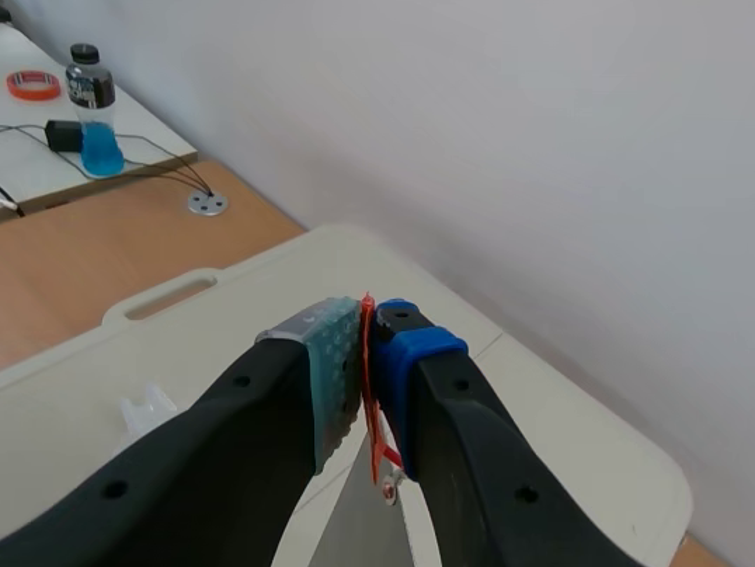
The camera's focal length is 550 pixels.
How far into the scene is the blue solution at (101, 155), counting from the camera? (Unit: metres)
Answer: around 0.983 m
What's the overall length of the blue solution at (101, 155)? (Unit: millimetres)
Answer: around 91 mm
